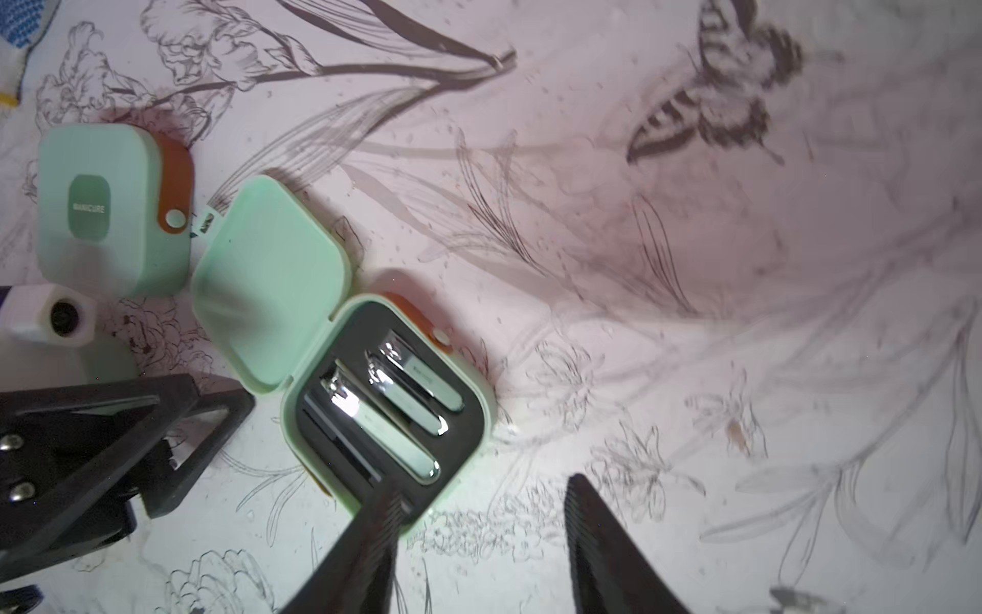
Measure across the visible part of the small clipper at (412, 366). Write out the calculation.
True size: about 5.7 cm
Edge pixels: (384, 339), (459, 411)
Apparent size = sqrt((459 - 384)^2 + (411 - 339)^2) = 104 px
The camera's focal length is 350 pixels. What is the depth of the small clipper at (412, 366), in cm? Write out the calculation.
Depth = focal length * true size / apparent size = 350 * 5.7 / 104 = 19.2 cm
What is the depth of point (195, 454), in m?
0.218
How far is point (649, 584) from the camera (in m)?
0.061
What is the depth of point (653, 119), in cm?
17.1
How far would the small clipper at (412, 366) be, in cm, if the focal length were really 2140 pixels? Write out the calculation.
Depth = focal length * true size / apparent size = 2140 * 5.7 / 104 = 117.3 cm
